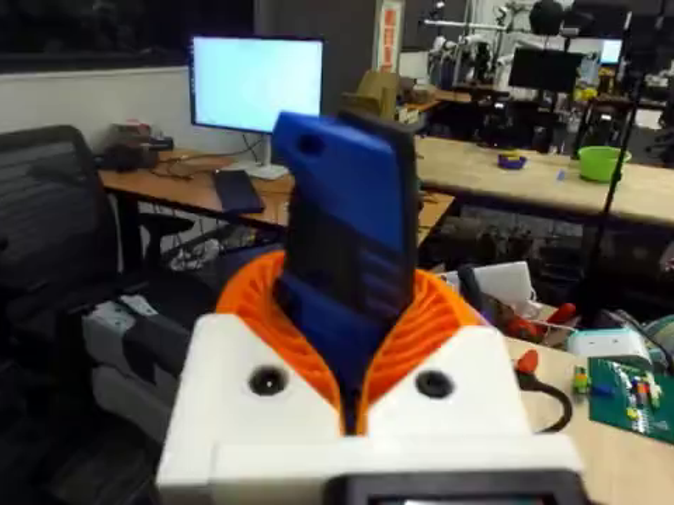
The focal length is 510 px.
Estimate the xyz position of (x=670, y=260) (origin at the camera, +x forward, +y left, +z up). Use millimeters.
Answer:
(2289, -1482, -34)

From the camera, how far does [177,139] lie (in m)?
2.813

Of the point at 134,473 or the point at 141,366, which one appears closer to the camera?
the point at 141,366

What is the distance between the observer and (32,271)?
1.640m

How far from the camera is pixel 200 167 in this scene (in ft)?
6.911

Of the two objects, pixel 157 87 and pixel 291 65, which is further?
pixel 157 87

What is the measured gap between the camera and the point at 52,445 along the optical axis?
1.753 m

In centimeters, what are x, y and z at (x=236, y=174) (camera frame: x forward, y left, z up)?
(200.0, 39.3, 30.5)

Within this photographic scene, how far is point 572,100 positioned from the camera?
188.76 inches

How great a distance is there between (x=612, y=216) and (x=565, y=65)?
3375 millimetres

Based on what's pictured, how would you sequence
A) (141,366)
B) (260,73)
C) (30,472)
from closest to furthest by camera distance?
(141,366) < (30,472) < (260,73)

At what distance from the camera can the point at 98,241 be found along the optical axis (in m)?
1.886

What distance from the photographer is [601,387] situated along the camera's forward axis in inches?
29.83

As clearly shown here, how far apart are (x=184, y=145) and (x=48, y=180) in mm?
1222

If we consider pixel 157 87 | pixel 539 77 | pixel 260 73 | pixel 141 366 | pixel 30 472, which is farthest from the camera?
pixel 539 77

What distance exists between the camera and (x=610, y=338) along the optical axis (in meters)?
0.917

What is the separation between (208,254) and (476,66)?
2.606 m

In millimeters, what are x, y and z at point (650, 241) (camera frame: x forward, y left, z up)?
(2356, -1436, 49)

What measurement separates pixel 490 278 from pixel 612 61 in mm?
6001

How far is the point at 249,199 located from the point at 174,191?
0.302 metres

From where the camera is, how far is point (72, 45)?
2.234m

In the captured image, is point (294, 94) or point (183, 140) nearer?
point (294, 94)

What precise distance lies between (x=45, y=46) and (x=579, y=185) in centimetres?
233.3
